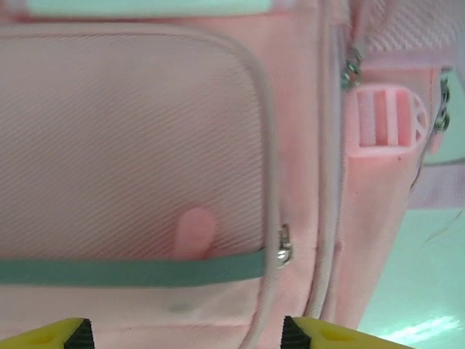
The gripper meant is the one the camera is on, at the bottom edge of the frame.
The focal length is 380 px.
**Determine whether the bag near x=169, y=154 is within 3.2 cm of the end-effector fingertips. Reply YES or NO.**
NO

